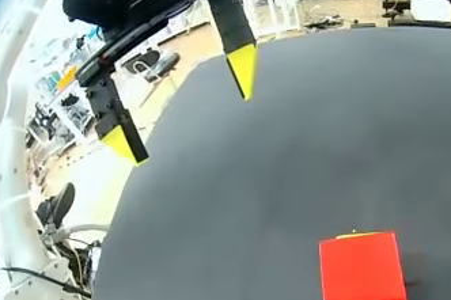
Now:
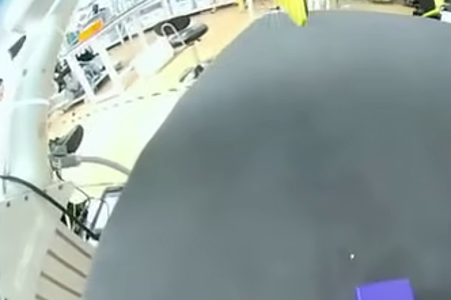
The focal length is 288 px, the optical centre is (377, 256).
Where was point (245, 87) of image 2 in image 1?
[168, 170]
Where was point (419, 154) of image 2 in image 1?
[296, 226]
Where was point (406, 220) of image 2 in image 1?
out of view
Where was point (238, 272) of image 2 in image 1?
out of view
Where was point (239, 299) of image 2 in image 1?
out of view
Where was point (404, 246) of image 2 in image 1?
out of view
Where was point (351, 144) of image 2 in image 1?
[239, 228]
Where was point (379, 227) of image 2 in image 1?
out of view
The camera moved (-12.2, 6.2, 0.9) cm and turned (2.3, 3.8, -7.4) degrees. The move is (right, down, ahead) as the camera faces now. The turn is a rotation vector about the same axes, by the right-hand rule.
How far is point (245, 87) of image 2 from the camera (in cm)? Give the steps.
Match in image 1: (168, 170)
Lens distortion: too large to triangulate
Depth ≈ 27.0 cm
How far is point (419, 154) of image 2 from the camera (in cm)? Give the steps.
Match in image 1: (296, 226)
Lens distortion: too large to triangulate
Depth ≈ 23.8 cm
